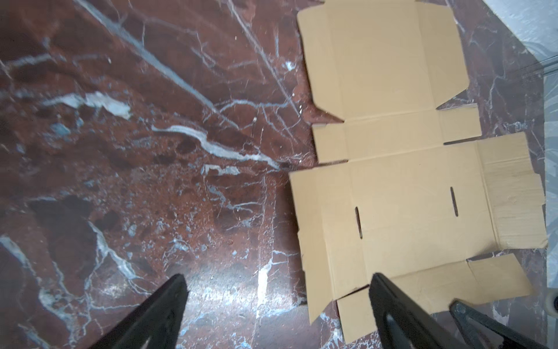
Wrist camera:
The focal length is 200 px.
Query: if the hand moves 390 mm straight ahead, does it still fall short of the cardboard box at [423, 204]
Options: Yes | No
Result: No
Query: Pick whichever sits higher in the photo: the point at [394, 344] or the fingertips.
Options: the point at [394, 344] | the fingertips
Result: the fingertips
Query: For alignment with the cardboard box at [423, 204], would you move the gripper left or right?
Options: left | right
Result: right
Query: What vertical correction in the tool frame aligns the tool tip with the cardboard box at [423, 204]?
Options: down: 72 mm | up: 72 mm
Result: down: 72 mm
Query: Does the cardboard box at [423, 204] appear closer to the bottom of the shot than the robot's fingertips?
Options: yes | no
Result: no
